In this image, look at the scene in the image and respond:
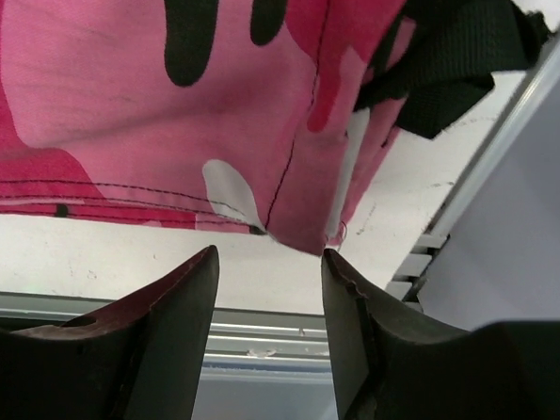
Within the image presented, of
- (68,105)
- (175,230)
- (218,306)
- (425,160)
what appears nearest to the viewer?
(68,105)

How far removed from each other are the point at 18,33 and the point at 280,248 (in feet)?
0.445

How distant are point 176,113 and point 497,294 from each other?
0.197 m

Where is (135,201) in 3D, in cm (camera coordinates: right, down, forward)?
(-6.3, -0.4, 16.1)

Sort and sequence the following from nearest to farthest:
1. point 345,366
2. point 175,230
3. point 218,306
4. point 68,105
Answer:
point 345,366 < point 68,105 < point 175,230 < point 218,306

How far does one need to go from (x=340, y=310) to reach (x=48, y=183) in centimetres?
12.8

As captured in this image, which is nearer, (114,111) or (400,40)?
(400,40)

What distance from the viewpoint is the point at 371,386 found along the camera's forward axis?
6.5 cm

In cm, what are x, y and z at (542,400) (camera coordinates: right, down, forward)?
(2.1, 1.5, 2.9)

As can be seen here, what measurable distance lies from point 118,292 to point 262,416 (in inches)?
9.99

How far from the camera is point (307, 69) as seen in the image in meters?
0.118

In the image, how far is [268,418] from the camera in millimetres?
393

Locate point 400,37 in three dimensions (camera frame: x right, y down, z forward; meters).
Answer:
(0.033, -0.048, 0.102)

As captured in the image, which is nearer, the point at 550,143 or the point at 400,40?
the point at 400,40

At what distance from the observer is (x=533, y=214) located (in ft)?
0.606

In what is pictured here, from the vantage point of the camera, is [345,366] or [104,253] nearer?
[345,366]

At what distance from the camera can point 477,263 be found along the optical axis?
0.221 m

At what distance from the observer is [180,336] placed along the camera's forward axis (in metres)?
0.095

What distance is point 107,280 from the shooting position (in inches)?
8.21

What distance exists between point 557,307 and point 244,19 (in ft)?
0.615

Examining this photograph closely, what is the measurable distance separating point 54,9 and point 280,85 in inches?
2.72

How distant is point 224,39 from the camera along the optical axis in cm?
11.2

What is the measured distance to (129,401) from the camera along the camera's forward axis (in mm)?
65
